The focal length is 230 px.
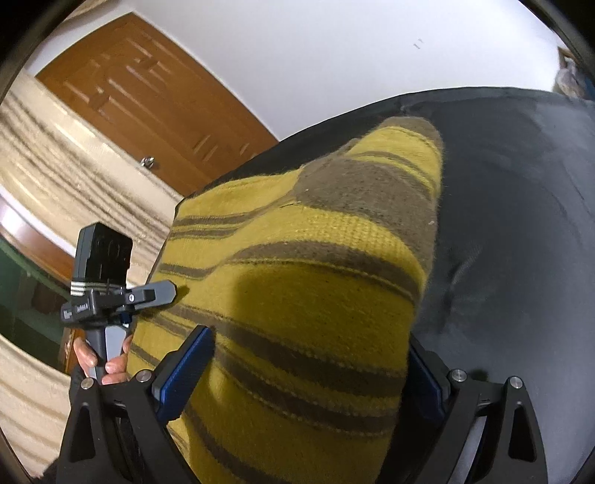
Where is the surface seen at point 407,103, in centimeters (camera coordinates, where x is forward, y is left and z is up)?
(20.1, -12.4, 18.6)

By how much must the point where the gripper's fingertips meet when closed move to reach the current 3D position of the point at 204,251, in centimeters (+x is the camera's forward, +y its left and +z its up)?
(6.2, 8.5, 4.8)

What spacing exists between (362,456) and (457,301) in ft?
0.294

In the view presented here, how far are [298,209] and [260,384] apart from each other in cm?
7.9

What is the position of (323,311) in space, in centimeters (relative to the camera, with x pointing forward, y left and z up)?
(8.2, -0.8, -1.7)

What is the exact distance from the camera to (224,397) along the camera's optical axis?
0.089 metres

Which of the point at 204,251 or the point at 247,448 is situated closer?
the point at 247,448

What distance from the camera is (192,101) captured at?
114.2 cm

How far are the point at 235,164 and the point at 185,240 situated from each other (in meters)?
1.478

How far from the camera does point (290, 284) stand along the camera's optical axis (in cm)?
9.1

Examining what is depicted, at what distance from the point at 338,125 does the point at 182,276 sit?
257mm

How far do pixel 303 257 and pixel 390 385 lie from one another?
6.0 centimetres

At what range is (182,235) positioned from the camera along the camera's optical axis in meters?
0.227

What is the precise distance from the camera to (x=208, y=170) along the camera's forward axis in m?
1.325

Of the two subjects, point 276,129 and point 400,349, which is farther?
point 276,129

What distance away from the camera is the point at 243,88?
1313 millimetres

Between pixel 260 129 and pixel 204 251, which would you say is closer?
pixel 204 251

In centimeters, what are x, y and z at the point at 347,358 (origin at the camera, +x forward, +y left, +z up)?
(7.5, -1.7, -3.3)

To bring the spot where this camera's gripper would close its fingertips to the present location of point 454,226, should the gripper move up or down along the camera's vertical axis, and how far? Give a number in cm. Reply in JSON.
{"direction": "up", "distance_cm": 6.0}

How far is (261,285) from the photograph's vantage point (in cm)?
9.9

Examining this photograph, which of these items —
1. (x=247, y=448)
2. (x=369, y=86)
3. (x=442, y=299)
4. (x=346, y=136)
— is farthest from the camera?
(x=369, y=86)

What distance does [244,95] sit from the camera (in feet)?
4.518

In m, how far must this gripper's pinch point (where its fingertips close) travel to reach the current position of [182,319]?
0.093

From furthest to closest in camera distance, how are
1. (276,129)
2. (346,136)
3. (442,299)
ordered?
(276,129)
(346,136)
(442,299)

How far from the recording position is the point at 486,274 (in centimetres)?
9.7

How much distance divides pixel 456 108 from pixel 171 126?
1.476 meters

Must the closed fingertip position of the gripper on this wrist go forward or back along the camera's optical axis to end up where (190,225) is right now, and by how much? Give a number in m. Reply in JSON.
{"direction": "forward", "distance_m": 0.098}
